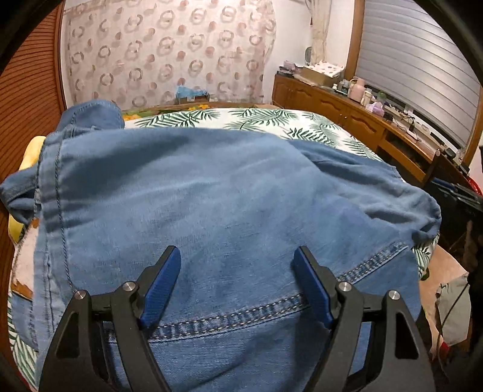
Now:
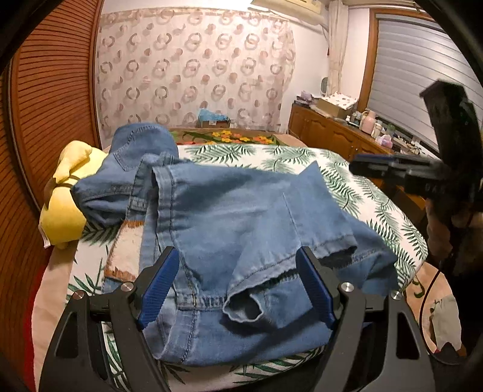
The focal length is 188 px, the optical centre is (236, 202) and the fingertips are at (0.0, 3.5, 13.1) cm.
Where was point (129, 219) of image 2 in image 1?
[36, 217]
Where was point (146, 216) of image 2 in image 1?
[41, 212]
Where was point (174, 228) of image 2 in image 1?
[66, 225]
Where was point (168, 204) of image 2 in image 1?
[53, 192]
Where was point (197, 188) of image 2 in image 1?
[91, 163]
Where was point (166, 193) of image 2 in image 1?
[49, 178]
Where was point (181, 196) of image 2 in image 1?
[67, 179]
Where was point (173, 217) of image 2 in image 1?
[62, 209]
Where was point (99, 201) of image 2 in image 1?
[20, 199]
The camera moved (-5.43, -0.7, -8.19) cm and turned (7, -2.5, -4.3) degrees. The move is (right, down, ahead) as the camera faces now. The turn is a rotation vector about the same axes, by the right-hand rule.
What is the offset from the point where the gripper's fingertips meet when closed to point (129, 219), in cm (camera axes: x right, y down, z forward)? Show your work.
Same point in image 1: (36, 217)
Lens distortion: too large to triangulate
Depth ≈ 17.4 cm
Right of the camera ≈ -11.2 cm
Down from the camera ≈ 1.7 cm
From the fingertips = (right, down, depth) − fingertips = (-11.2, 1.7, 17.4) − (0.0, 3.5, 13.1) = (-11.2, -1.8, 4.3) cm
Would closing now pinch that exact spot? no
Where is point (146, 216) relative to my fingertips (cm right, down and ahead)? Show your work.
Same point in image 1: (41, 212)
Lens distortion: too large to triangulate
Depth ≈ 16.9 cm
Right of the camera ≈ -8.8 cm
Down from the camera ≈ 1.4 cm
From the fingertips = (right, down, depth) − fingertips = (-8.8, 1.4, 16.9) − (0.0, 3.5, 13.1) = (-8.8, -2.1, 3.8) cm
Would closing now pinch that exact spot? no
